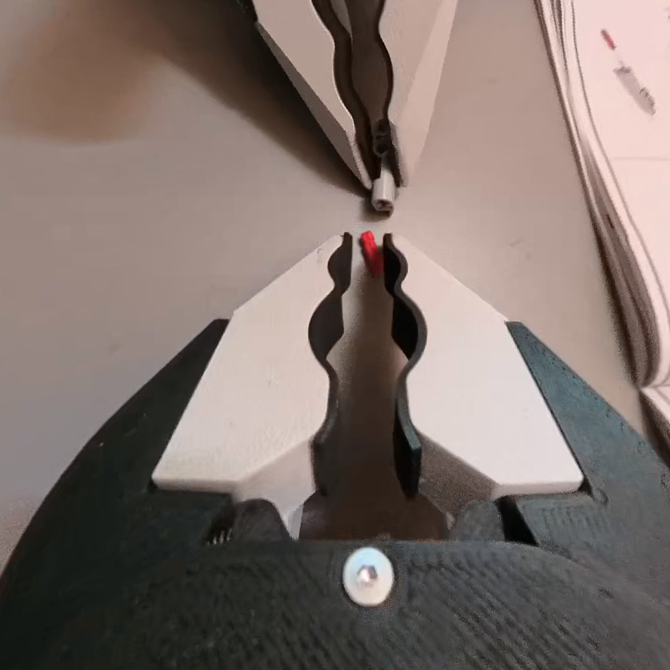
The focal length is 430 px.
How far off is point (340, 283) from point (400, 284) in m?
0.023

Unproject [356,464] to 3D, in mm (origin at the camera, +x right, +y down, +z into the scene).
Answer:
(8, 39, 144)

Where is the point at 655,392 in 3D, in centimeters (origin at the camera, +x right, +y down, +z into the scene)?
(11.7, 1.9, 15.2)

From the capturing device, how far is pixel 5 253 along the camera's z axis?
0.469 ft

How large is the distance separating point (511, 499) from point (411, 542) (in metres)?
0.018

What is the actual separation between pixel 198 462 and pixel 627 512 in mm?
62

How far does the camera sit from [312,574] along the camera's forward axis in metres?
0.055

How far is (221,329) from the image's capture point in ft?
0.309

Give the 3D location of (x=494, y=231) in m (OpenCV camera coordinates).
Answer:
(0.063, -0.041, 0.159)

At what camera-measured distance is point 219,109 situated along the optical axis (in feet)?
0.511

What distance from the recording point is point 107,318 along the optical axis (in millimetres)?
143

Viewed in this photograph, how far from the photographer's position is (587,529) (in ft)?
0.195

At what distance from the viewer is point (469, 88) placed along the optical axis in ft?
0.548

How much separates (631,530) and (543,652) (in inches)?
0.89

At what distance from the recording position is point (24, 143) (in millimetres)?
148

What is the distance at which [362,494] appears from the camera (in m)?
0.143
